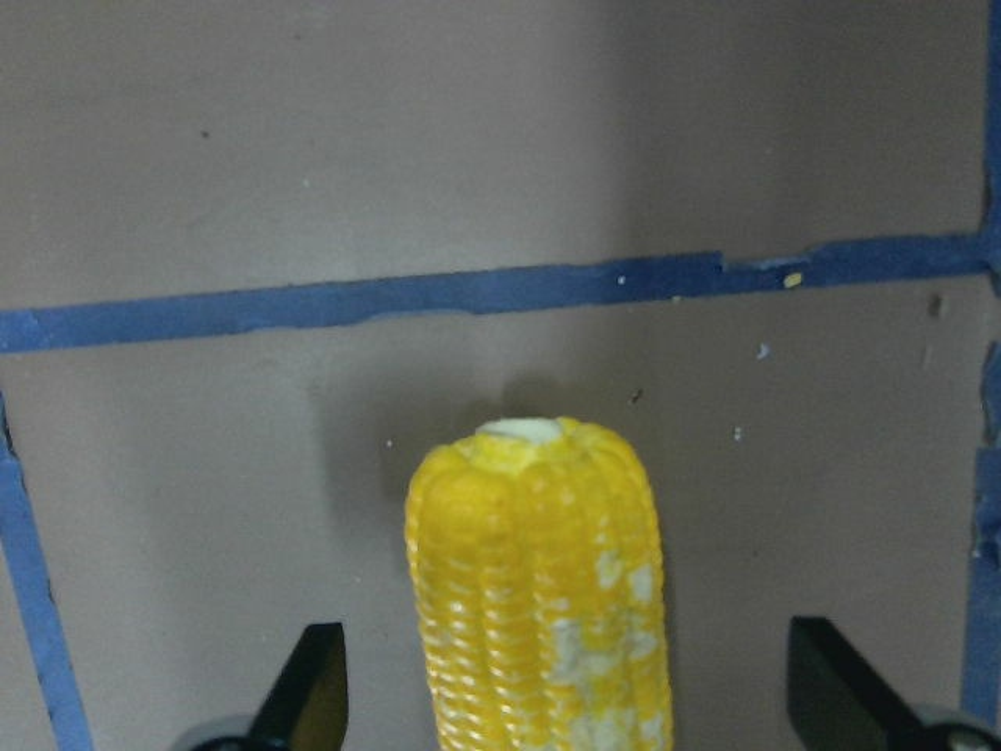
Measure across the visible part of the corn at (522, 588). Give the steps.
Real size: about 5.0 cm
Opposite edges: (415, 595), (662, 580)
Size in pixels = sqrt((662 - 415)^2 + (595 - 580)^2) = 247 px
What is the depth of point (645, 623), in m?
0.141
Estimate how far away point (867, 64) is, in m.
0.154
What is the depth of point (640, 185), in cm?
16.1
